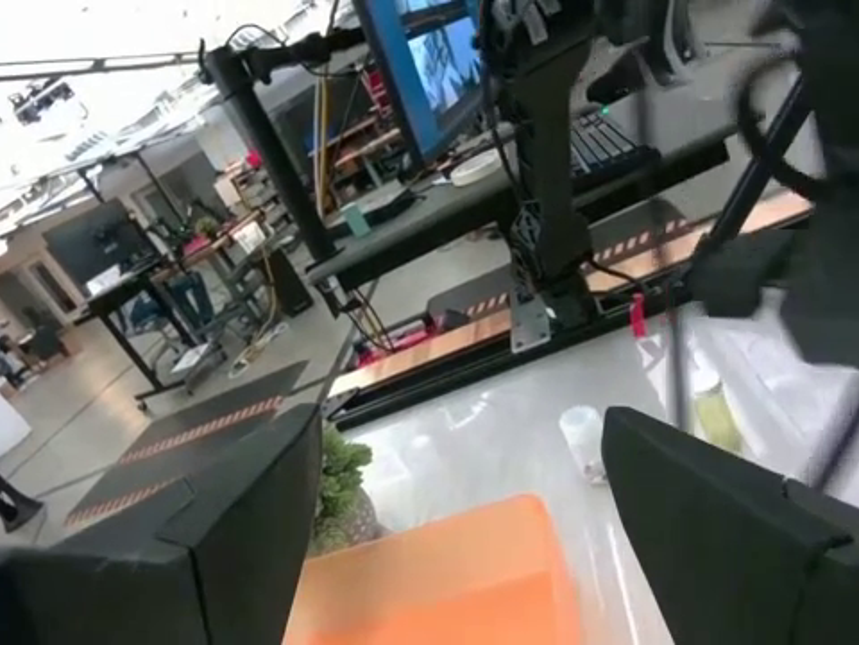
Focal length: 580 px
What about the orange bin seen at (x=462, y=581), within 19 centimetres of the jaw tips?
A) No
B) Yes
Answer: A) No
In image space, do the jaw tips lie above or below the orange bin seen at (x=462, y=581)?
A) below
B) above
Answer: B) above
